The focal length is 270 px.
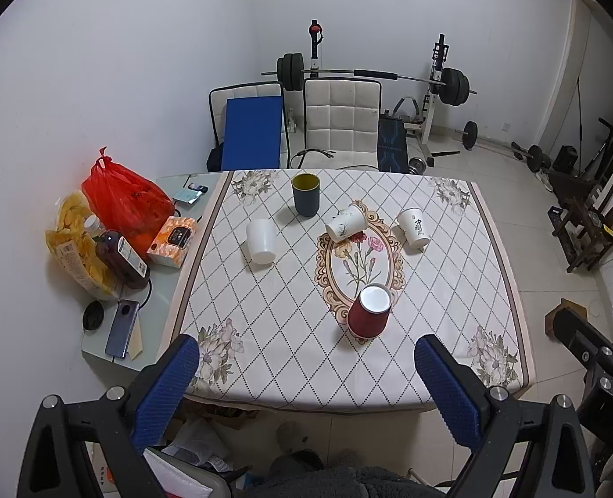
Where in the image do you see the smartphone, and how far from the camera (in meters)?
(121, 329), 0.553 meters

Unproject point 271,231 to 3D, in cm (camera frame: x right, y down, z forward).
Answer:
(-8.6, -4.2, 65.5)

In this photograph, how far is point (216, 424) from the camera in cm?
101.4

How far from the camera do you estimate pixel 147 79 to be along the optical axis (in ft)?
2.37

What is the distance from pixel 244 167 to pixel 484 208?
3.538 ft

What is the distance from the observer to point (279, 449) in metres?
0.94

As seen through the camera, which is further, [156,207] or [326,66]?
[326,66]

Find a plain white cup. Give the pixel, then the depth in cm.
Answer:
[260, 241], 63.2 cm

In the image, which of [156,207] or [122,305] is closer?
[122,305]

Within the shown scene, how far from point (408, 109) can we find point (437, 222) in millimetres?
2041

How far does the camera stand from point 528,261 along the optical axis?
1.46 meters

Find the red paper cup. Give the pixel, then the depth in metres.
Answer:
(368, 317), 0.477 metres

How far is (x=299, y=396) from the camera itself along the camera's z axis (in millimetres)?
472

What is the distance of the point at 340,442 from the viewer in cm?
95.5

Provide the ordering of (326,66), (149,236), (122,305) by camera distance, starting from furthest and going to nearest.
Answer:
(326,66), (149,236), (122,305)

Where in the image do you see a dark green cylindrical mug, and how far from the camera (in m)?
[306,193], 0.671 m

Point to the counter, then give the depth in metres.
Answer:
(457,276), 0.612 metres

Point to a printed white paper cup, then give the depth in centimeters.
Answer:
(346, 223), 65.5 centimeters

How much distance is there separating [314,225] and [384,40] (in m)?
2.08

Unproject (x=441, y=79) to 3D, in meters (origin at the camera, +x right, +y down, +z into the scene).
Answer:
(1.101, -1.393, 1.680)

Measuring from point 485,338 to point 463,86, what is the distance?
1992 mm

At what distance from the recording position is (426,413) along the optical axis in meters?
0.99

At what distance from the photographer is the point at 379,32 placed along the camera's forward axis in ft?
5.44
